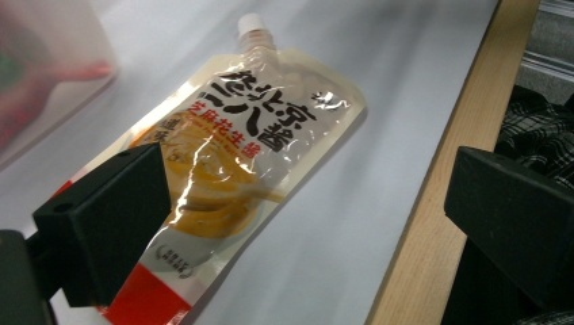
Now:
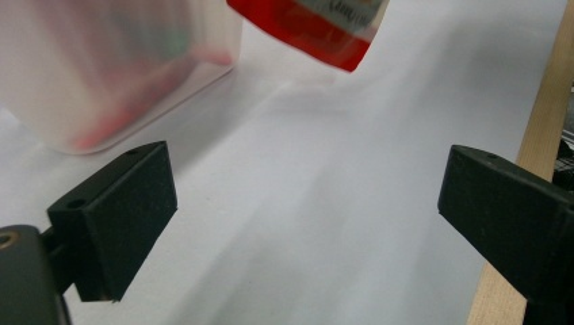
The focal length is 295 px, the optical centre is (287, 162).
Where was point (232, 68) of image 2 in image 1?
[111, 79]
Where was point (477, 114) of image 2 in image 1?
[403, 83]
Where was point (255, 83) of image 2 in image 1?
[138, 92]
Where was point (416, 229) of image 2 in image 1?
[309, 247]
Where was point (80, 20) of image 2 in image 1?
out of view
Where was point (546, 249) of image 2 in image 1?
on the gripper
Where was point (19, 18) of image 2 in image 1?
out of view
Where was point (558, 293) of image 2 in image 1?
on the gripper
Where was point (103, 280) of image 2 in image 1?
on the gripper
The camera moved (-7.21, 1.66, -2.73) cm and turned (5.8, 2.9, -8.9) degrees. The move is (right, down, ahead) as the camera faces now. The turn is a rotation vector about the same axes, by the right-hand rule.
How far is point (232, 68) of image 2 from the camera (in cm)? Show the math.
In image 1: (111, 79)
Lens distortion: small
With the camera's turn undone = (111, 79) rotated by (-5.8, -2.9, 8.9) degrees = (108, 81)
Shift in x = 108 − 232 = -124 px
Pixels from centre = 108 − 287 = -179 px
Depth = (focal length × move right − pixels from centre × move ahead) / shift = (295 × (-7.21) − (-179) × (-2.73)) / (-124) = (-2126.95 − 488.67) / (-124) = -2615.62 / (-124) = 21.1 cm
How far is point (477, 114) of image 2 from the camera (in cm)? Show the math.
In image 1: (403, 83)
Lens distortion: small
With the camera's turn undone = (403, 83) rotated by (-5.8, -2.9, 8.9) degrees = (392, 132)
Shift in x = 392 − 477 = -85 px
Pixels from centre = 392 − 287 = 105 px
Depth = (focal length × move right − pixels from centre × move ahead) / shift = (295 × (-7.21) − 105 × (-2.73)) / (-85) = (-2126.95 − (-286.65)) / (-85) = -1840.3 / (-85) = 21.7 cm
